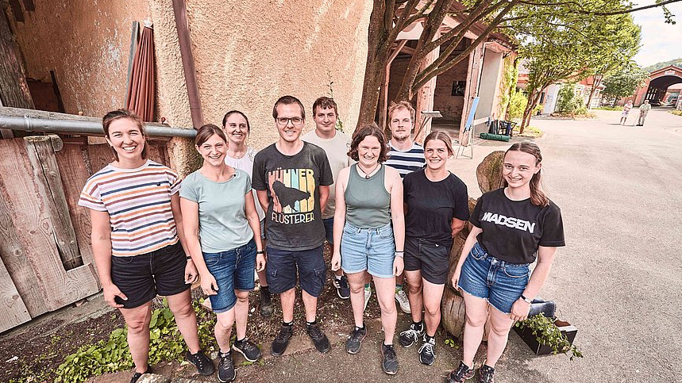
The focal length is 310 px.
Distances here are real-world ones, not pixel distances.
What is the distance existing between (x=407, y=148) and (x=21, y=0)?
20.5 ft

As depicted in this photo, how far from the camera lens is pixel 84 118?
2.52 m

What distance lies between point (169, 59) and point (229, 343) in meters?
2.58

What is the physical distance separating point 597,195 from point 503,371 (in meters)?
6.27

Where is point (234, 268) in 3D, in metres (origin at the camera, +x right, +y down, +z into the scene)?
(-0.80, 0.58, 2.31)

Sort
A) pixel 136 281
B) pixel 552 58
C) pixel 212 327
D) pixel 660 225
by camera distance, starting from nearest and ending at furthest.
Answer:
pixel 136 281, pixel 212 327, pixel 660 225, pixel 552 58

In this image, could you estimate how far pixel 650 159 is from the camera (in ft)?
33.3

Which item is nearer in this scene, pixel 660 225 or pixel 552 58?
pixel 660 225

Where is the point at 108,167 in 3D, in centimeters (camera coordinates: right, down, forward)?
(-141, -14, 188)

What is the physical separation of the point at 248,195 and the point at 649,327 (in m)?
4.11

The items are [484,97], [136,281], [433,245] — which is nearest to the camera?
[136,281]

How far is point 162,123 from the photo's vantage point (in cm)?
292

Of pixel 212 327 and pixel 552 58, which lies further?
pixel 552 58

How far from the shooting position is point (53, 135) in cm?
257

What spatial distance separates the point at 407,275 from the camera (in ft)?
8.46

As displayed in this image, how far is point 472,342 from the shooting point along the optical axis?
7.72 ft

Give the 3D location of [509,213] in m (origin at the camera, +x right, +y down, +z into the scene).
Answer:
(1.12, 0.15, 2.04)

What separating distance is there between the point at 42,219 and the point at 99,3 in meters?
2.39

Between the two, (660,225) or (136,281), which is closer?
(136,281)

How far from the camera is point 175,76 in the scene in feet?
9.48

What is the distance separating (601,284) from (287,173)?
13.4ft

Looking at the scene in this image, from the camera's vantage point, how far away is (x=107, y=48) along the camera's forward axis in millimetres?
3439

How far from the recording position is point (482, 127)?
1513 cm
